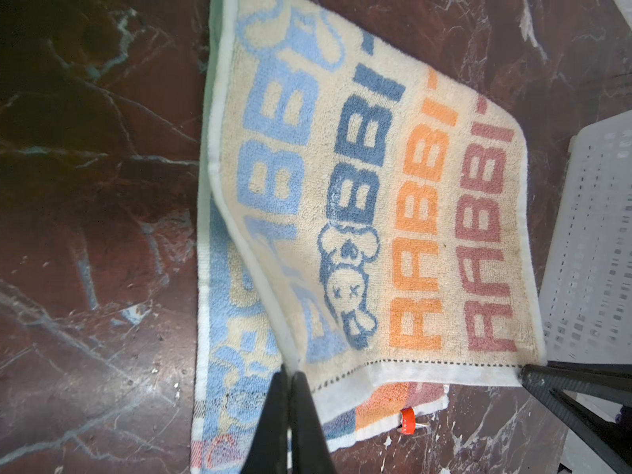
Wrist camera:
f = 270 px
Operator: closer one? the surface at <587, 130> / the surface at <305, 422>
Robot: the surface at <305, 422>
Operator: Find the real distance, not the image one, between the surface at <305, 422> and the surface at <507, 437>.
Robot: 48.5 cm
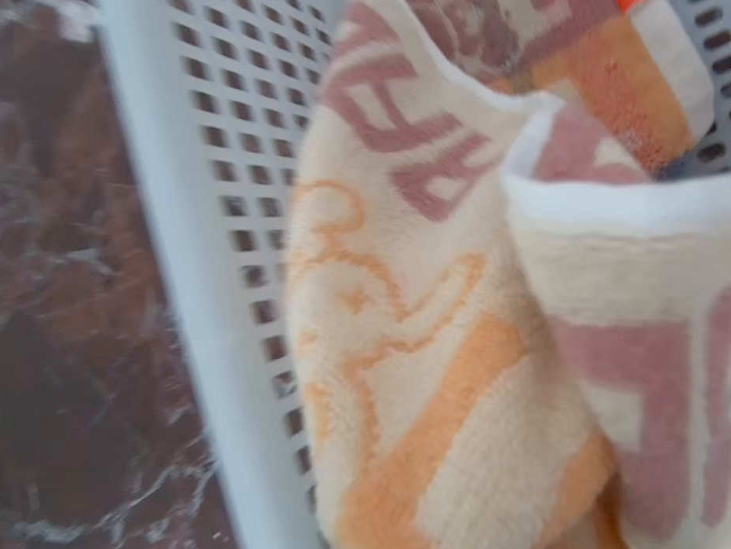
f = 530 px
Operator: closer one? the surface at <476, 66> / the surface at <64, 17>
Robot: the surface at <476, 66>
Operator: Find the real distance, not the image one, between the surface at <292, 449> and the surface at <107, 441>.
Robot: 19.7 cm
